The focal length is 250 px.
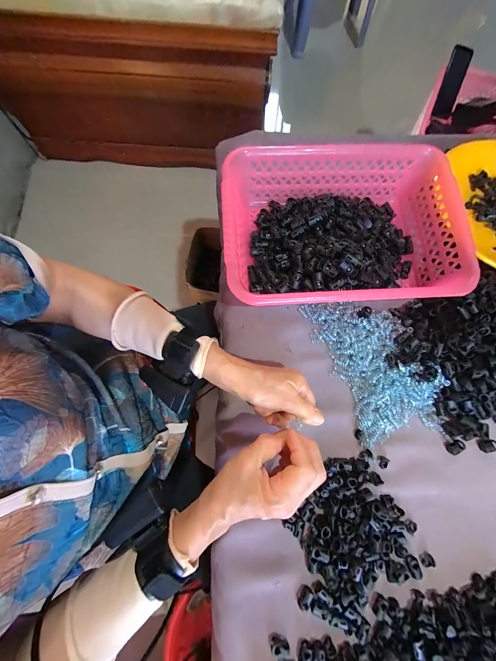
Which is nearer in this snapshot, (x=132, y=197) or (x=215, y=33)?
(x=215, y=33)

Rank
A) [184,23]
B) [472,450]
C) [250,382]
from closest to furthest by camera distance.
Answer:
1. [250,382]
2. [472,450]
3. [184,23]

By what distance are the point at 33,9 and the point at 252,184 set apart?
2.338 feet

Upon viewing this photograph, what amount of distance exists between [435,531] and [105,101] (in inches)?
48.74

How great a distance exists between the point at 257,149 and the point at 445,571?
574mm

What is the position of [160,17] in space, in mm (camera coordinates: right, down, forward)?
(-198, -710, 564)

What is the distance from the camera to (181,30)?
0.564 m

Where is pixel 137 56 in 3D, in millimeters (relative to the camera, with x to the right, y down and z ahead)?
(-277, -691, 627)

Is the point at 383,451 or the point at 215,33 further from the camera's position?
the point at 215,33

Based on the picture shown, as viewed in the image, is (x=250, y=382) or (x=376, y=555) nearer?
(x=250, y=382)

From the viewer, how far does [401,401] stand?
330 millimetres

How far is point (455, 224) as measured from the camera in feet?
1.062

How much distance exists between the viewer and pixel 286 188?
37.6cm

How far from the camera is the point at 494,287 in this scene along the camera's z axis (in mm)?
331

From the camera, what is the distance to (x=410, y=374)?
0.330m

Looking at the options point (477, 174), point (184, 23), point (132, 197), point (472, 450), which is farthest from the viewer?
point (132, 197)

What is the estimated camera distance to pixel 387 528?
11.68 inches

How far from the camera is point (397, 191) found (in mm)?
393

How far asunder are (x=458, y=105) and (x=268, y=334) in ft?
3.185

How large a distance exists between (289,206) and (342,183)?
3.47 inches

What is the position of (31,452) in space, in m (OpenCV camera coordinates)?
(-0.163, 0.093, 0.188)

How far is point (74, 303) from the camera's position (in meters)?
0.262

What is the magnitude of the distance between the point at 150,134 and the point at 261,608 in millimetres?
1192
